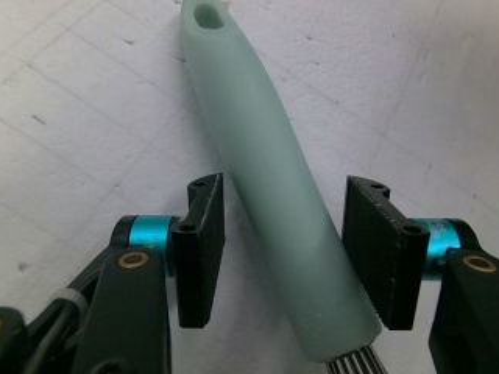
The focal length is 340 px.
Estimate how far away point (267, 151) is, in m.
0.085
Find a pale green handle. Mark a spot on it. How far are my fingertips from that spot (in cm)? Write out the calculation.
Where the fingertips would meet: at (281, 209), depth ≈ 11.4 cm
Pale green handle: at (334, 320), depth ≈ 7.5 cm
Ahead = object depth − fingertip depth = 7.5 − 11.4 = -3.9 cm
Right of the fingertips ≈ 0.9 cm
Down from the fingertips ≈ 2.2 cm
Distance = √(ahead² + right² + down²) = √((-3.9)² + 0.9² + 2.2²) = 4.6 cm
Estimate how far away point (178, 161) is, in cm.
11.4
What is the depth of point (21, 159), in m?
0.100
